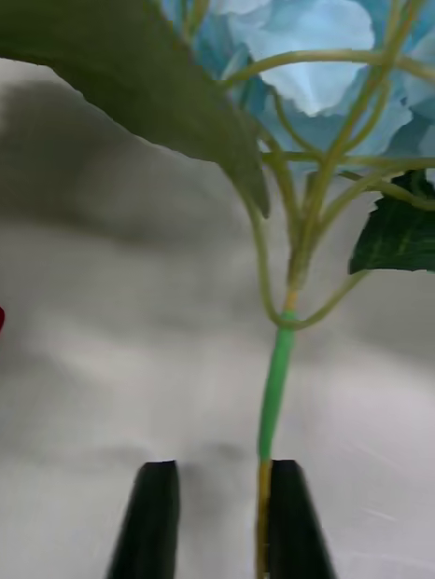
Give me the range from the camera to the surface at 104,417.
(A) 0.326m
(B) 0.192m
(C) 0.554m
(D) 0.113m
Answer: D
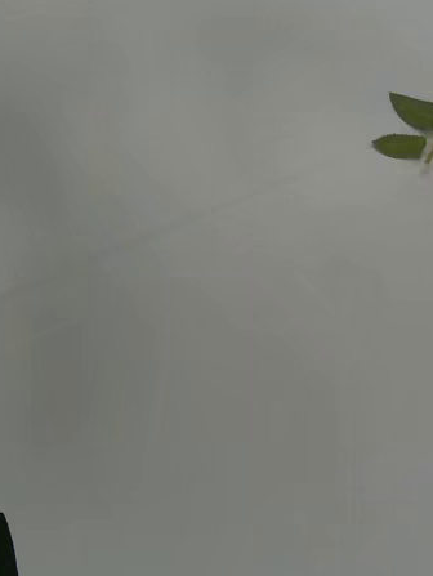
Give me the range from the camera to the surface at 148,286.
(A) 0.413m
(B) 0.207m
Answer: A
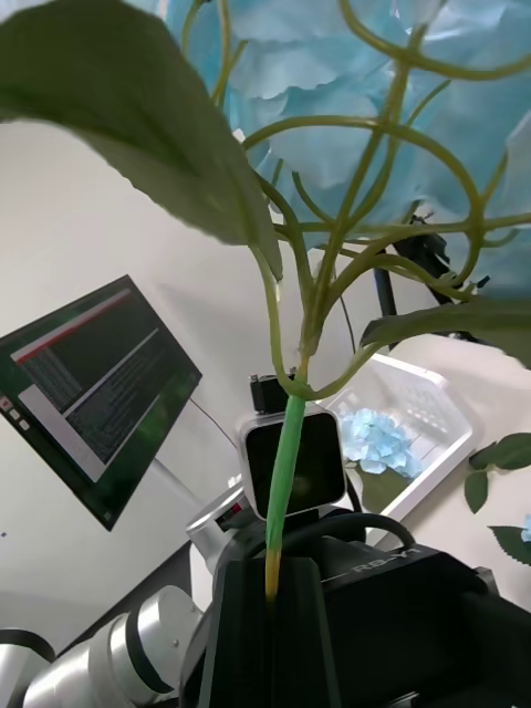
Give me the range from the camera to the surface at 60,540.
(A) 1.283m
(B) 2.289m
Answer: B
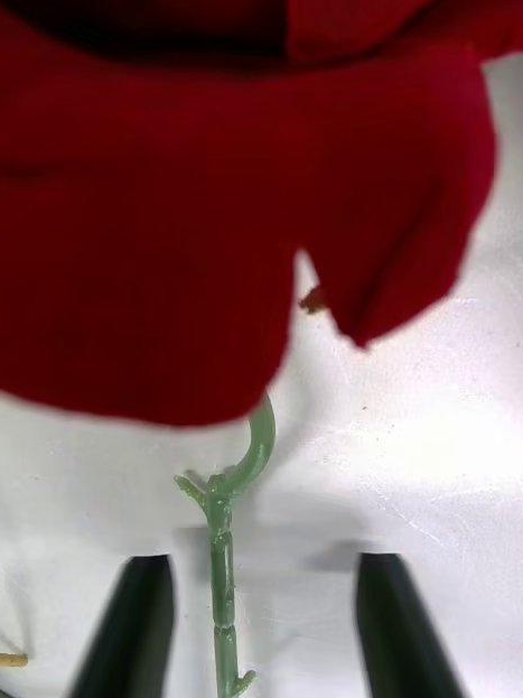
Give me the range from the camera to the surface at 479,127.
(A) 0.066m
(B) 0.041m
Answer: A
